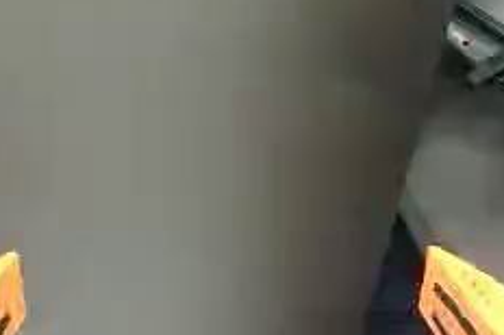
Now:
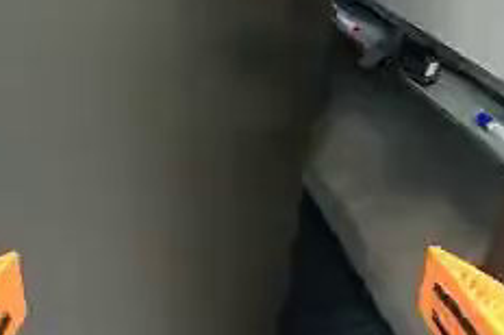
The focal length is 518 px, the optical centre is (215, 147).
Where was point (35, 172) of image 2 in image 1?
[155, 152]
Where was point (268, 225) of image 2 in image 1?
[361, 229]
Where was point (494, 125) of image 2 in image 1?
out of view
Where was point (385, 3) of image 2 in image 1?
[501, 17]
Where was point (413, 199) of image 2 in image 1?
out of view
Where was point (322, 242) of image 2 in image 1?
[407, 259]
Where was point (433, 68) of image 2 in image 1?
out of view
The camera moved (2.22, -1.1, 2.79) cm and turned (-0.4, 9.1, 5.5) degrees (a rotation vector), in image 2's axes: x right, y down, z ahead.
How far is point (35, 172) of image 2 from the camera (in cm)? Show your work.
Match in image 1: (155, 152)
Lens distortion: small
Corrected for the turn = (155, 152) rotated by (0.4, -9.1, -5.5) degrees = (70, 158)
Shift in x = 70 - 35 = 35 px
Pixels from centre = 70 - 215 = -145 px
Depth = (focal length * move right - pixels from centre * move ahead) / shift = (518 * 2.22 - (-145) * 2.79) / 35 = (1149.96 - (-404.55)) / 35 = 1554.51 / 35 = 44.4 cm
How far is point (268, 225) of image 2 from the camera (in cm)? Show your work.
Match in image 1: (361, 229)
Lens distortion: small
Corrected for the turn = (361, 229) rotated by (0.4, -9.1, -5.5) degrees = (282, 213)
Shift in x = 282 - 268 = 14 px
Pixels from centre = 282 - 215 = 67 px
Depth = (focal length * move right - pixels from centre * move ahead) / shift = (518 * 2.22 - 67 * 2.79) / 14 = (1149.96 - 186.93) / 14 = 963.03 / 14 = 68.8 cm
